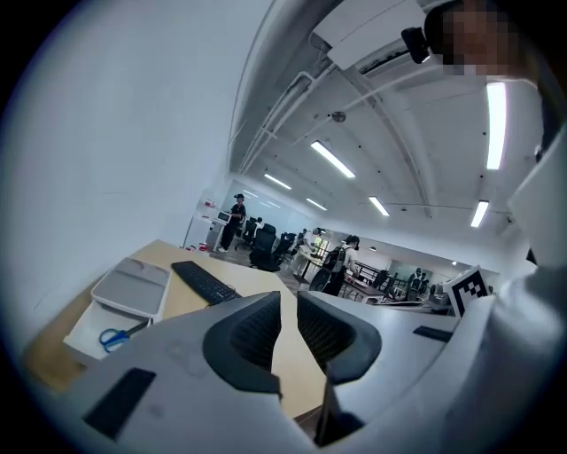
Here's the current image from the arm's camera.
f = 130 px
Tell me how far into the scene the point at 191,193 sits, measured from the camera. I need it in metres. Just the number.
1.27
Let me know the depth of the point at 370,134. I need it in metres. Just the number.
2.14
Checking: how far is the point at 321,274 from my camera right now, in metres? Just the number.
2.06
